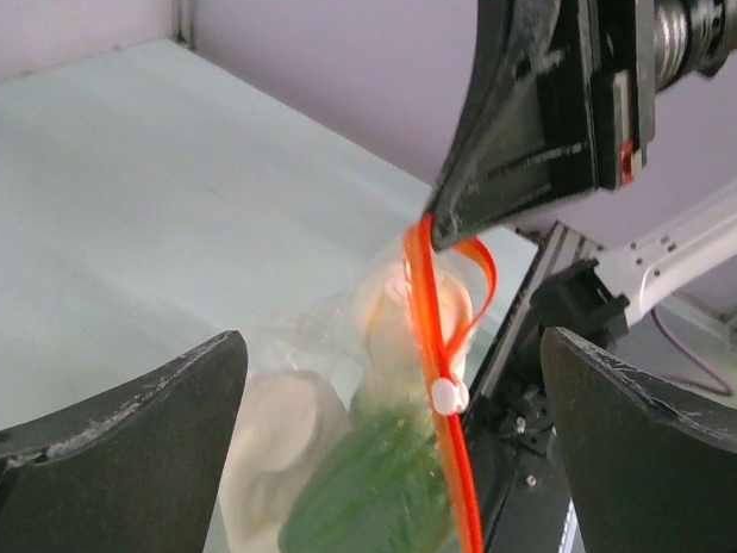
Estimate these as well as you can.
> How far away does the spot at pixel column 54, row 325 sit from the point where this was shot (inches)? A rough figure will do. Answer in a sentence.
The spot at pixel column 54, row 325 lies at roughly 18 in from the camera.
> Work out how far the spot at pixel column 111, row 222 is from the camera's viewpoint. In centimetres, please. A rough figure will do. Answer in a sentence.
The camera is separated from the spot at pixel column 111, row 222 by 57 cm.
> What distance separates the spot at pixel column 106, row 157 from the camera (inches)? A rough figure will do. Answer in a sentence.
The depth of the spot at pixel column 106, row 157 is 25 in.
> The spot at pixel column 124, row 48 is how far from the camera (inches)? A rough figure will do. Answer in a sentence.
From the lens, the spot at pixel column 124, row 48 is about 32 in away.
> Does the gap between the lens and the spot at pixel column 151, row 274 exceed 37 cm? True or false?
True.
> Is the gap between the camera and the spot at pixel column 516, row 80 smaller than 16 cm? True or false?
False.
